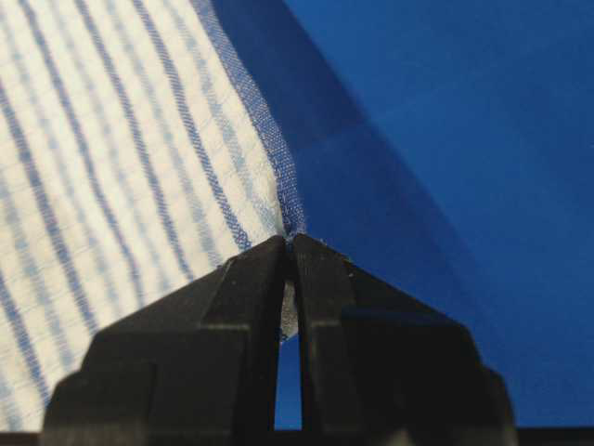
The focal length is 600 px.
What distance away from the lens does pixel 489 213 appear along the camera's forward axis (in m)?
0.24

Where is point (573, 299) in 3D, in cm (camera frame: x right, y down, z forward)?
(10.3, 2.5, 22.3)

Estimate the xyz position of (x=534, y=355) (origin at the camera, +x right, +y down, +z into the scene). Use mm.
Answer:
(86, 44, 216)

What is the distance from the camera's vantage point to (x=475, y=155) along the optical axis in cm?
24.9

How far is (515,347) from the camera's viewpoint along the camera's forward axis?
0.712 feet

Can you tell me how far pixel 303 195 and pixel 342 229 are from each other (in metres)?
0.02

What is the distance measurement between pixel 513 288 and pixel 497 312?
1.2cm

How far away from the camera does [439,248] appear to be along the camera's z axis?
0.23 metres

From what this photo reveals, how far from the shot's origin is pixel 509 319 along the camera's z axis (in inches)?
8.69

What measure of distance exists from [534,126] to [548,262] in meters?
0.06

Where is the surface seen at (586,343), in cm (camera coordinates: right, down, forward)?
(10.5, 4.0, 21.6)

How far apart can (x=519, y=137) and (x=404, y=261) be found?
7.7cm

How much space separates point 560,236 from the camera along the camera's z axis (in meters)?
0.23

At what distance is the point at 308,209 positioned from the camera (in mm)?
240

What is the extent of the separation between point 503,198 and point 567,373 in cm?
7.1

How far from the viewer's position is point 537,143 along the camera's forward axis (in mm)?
252

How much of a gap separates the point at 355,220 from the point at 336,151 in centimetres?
3.2

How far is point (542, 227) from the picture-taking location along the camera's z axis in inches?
9.32
